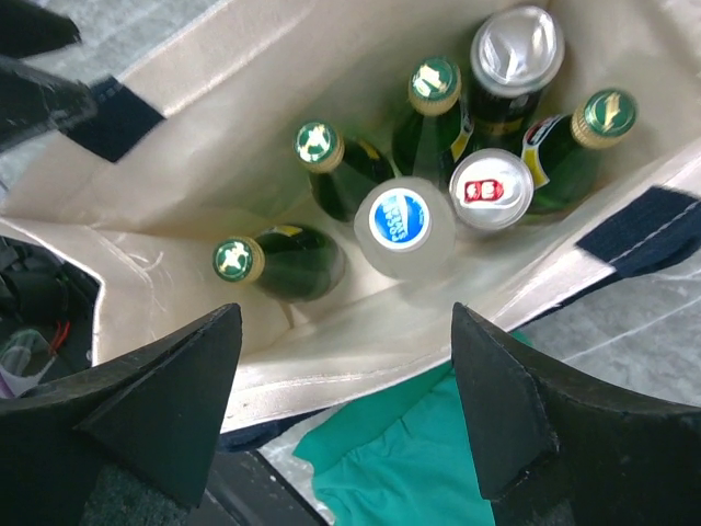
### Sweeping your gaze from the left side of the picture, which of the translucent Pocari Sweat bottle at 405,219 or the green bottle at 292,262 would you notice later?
the translucent Pocari Sweat bottle

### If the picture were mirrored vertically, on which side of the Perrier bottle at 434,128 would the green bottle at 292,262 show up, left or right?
left

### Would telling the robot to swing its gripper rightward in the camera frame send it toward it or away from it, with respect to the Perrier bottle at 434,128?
toward it

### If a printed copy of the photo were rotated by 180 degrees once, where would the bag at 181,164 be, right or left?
right

